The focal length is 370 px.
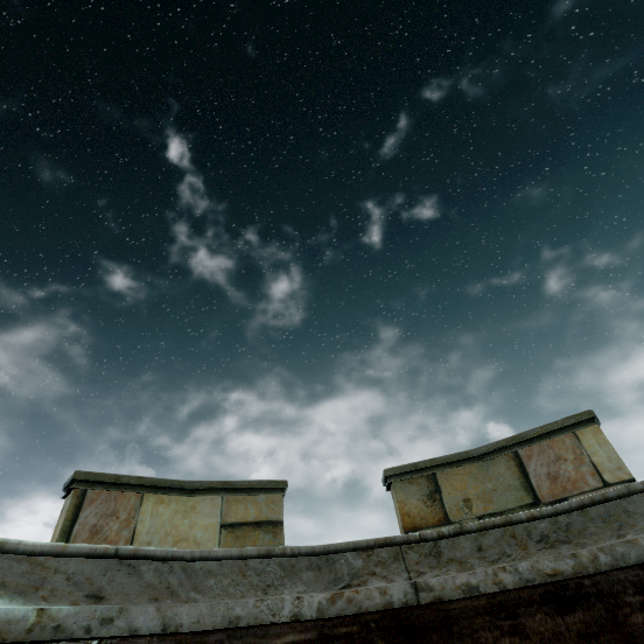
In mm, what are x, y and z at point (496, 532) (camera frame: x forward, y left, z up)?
(1517, -715, -873)

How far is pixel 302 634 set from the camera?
1.27 meters

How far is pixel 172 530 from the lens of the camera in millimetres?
3776

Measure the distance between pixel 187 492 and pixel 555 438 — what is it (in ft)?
13.3

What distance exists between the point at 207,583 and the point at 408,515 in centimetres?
337

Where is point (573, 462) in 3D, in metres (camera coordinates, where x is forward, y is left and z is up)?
(3.83, -2.61, -1.48)

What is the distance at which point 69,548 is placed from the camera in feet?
3.86

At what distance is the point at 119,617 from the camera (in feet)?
3.52

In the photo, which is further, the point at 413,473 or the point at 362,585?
the point at 413,473

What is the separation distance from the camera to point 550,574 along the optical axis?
1.30 metres

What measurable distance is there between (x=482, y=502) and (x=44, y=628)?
4099mm

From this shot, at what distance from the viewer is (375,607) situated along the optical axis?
4.29ft

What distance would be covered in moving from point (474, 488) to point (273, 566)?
3.43 m

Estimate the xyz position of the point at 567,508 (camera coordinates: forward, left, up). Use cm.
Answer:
(148, -99, -76)

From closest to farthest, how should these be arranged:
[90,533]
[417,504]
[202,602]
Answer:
[202,602], [90,533], [417,504]

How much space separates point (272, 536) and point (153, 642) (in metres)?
3.17

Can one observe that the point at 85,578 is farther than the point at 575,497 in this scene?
No

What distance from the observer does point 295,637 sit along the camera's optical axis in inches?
49.5

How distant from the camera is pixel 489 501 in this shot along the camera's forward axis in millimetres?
4021

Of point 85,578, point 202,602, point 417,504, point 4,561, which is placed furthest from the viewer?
point 417,504

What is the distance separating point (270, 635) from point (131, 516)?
311 centimetres

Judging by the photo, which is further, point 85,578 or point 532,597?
point 532,597

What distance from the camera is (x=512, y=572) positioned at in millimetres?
1335
